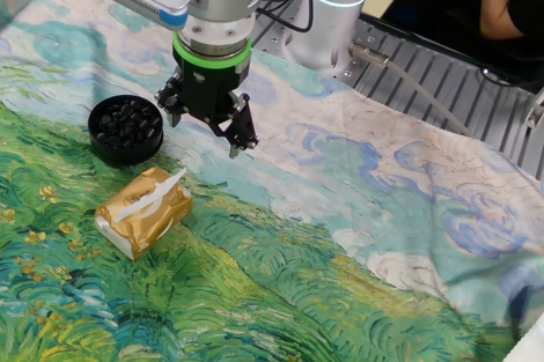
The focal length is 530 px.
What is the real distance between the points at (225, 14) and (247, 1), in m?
0.03
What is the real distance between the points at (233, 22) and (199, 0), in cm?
4.2
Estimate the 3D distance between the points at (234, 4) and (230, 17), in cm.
1.7
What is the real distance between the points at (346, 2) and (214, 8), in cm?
57.6
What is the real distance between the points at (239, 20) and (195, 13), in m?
0.04
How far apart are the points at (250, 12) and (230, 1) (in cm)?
3.2
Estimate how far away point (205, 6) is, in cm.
50.4
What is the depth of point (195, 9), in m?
0.51
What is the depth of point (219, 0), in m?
0.50
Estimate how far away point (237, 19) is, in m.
0.52
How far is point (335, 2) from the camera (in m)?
1.01
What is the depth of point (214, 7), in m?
0.50
